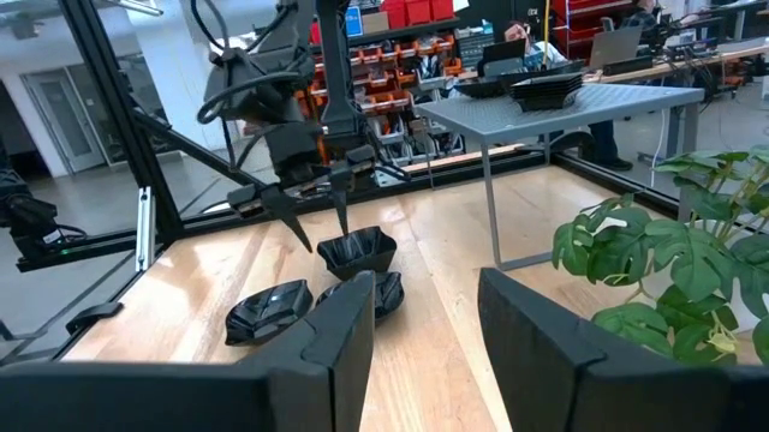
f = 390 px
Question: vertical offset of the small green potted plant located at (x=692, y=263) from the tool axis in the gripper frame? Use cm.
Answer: down 5.1 cm

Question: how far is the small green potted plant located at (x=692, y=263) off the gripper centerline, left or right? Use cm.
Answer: right 17.5 cm

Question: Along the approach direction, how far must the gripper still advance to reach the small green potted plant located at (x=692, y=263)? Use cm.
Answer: roughly 11.1 cm

